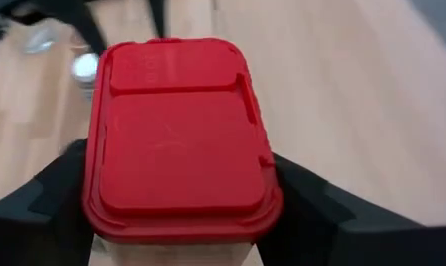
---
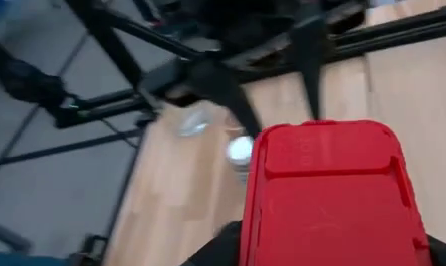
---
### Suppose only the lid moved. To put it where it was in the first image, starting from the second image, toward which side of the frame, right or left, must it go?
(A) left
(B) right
A

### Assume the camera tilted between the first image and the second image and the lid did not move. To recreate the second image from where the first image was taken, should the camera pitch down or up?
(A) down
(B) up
B

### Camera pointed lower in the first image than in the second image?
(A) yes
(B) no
A

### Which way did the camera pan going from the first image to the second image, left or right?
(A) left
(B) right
A

